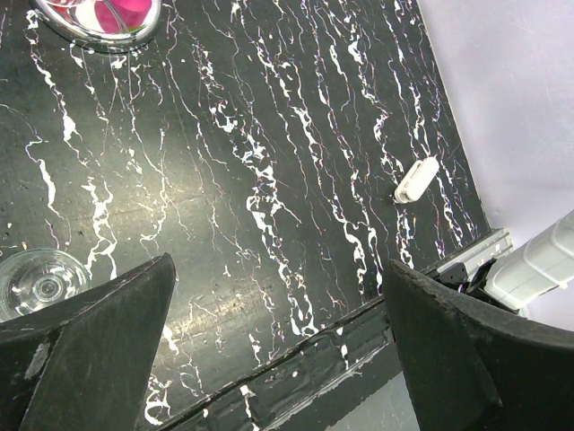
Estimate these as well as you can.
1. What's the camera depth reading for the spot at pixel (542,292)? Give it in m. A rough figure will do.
0.45m
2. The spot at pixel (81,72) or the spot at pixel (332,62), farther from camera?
The spot at pixel (332,62)
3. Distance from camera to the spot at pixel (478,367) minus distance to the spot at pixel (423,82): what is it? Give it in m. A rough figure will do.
-0.64m
